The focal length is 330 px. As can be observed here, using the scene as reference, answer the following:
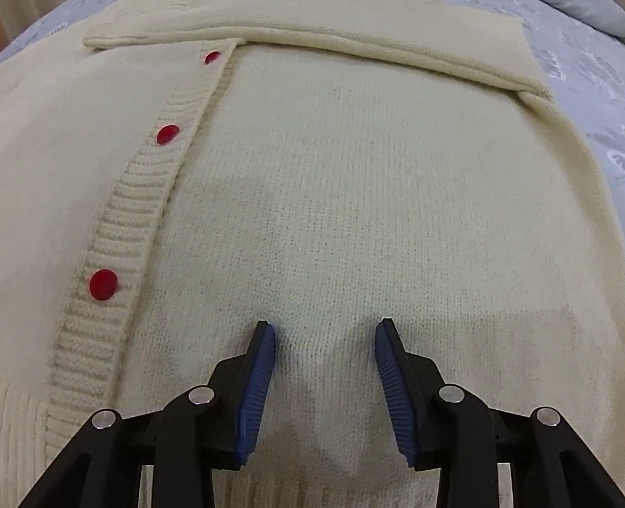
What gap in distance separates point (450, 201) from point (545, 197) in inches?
2.59

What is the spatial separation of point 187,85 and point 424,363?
0.20 metres

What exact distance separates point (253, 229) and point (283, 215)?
14mm

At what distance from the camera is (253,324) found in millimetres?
116

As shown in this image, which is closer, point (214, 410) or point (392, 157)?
point (214, 410)

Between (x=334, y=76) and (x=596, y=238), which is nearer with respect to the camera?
(x=596, y=238)

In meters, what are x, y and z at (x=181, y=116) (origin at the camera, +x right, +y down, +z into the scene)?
(-0.074, -0.077, 0.167)

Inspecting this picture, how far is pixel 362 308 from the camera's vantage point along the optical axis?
0.12 metres

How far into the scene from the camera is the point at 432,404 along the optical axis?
0.07m

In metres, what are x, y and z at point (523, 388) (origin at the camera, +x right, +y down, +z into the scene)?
(0.082, 0.053, 0.105)

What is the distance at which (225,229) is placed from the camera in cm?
13.5

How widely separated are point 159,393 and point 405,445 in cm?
8.3

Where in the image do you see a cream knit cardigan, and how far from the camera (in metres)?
(375, 157), 0.159 metres

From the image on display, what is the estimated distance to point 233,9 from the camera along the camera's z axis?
228 millimetres

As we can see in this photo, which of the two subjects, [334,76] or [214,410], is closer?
[214,410]

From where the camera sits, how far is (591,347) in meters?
0.11

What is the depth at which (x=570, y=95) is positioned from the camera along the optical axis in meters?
0.24

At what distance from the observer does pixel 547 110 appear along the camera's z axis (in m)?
0.19
